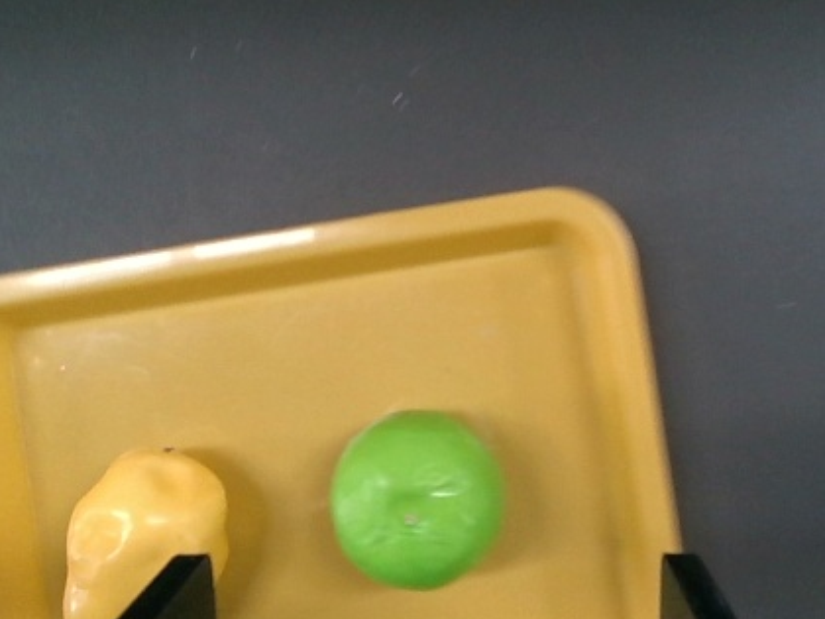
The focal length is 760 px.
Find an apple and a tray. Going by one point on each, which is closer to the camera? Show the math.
Apple: at (417, 482), depth: about 30.7 cm
Tray: at (246, 350), depth: about 37.0 cm
Comparison: 30.7 < 37.0
Closer: apple
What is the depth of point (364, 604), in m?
0.37
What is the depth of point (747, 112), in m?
0.37
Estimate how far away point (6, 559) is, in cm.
34.9
